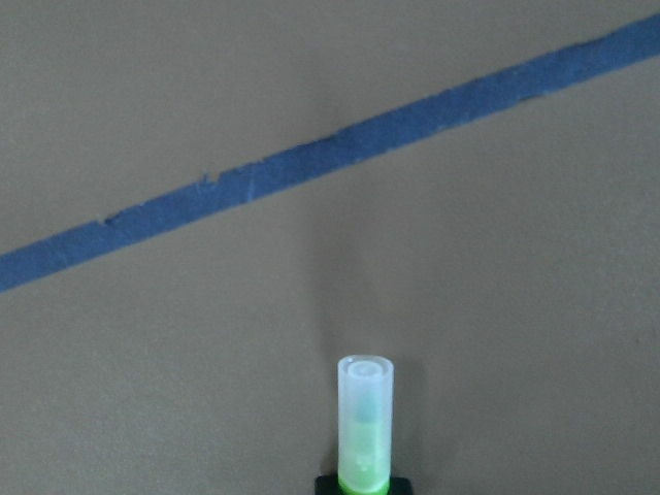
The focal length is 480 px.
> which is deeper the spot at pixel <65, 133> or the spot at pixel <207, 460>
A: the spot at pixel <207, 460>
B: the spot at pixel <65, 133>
A
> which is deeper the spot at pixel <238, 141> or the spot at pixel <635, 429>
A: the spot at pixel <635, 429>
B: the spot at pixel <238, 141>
A
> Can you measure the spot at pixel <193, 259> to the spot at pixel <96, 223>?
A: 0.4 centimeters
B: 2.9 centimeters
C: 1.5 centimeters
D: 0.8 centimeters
B
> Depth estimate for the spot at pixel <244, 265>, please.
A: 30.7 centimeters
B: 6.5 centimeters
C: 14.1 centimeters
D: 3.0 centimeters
C
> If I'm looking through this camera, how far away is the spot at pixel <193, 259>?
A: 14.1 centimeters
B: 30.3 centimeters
A
